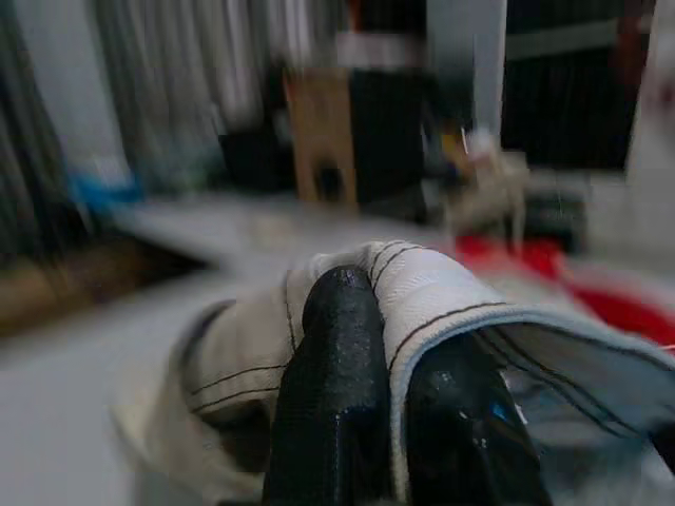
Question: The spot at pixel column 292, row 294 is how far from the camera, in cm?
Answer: 11.6 cm

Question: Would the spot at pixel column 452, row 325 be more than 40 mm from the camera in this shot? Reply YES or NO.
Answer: YES

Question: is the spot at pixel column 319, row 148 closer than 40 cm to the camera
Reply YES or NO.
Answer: NO

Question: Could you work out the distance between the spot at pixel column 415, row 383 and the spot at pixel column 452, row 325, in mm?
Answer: 10 mm

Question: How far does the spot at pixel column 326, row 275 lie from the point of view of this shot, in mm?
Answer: 94 mm

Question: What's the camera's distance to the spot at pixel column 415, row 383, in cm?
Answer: 5.7 cm

